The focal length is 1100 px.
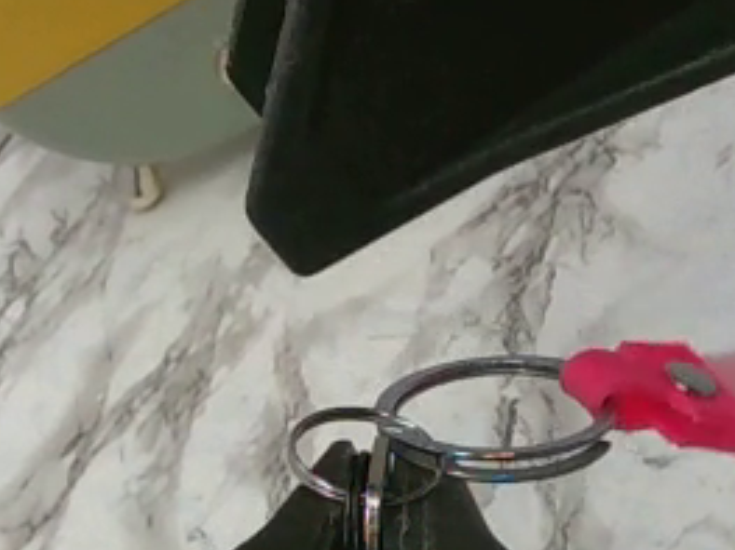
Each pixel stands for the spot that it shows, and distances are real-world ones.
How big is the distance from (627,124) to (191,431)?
0.231 metres

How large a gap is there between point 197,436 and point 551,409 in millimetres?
152

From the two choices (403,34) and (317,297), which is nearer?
(403,34)

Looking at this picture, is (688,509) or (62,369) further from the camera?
(62,369)

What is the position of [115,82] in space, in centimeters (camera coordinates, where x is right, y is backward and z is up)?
(-11.6, -52.0, 8.9)

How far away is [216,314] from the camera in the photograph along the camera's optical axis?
19.83 inches

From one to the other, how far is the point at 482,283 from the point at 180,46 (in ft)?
0.607

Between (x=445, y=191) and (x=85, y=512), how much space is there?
0.362m

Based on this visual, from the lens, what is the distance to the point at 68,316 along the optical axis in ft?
1.794

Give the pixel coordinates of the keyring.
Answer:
[733, 411]

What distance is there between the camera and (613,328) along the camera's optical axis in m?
0.409

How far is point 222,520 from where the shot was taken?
42.1cm

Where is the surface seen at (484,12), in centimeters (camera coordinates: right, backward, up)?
(1.3, -11.9, 2.8)

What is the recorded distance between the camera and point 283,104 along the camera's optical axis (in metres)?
0.123

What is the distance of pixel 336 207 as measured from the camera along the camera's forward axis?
5.11 inches

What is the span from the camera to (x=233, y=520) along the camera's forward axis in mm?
418

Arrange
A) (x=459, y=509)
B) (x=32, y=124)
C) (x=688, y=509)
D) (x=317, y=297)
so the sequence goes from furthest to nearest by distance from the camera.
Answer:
1. (x=32, y=124)
2. (x=317, y=297)
3. (x=688, y=509)
4. (x=459, y=509)

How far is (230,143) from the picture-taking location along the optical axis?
593 millimetres
